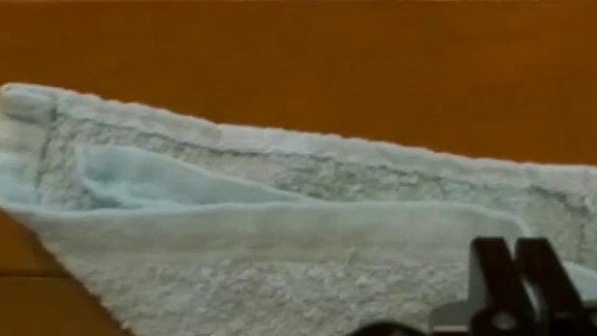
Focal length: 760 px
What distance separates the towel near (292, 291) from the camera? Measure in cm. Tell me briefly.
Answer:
The z-distance from the camera to the towel near (292, 291) is 20.1 cm.
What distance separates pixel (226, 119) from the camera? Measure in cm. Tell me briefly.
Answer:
The z-distance from the camera to pixel (226, 119) is 21.9 cm.
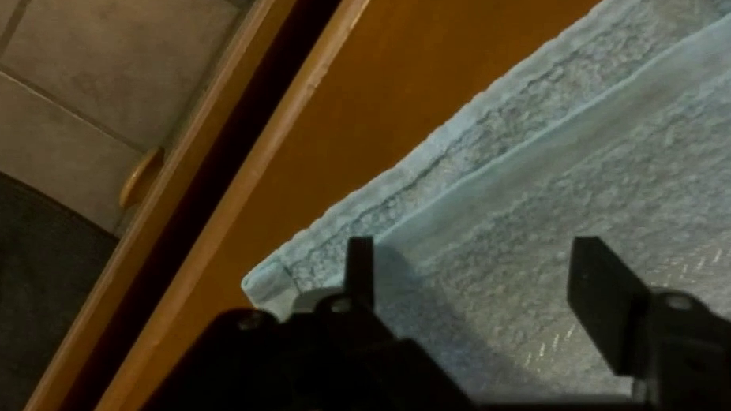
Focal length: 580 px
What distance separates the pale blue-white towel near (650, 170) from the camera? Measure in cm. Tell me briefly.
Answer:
The z-distance from the camera to the pale blue-white towel near (650, 170) is 16.7 cm.
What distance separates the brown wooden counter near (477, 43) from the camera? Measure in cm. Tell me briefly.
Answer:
The z-distance from the camera to the brown wooden counter near (477, 43) is 17.1 cm.
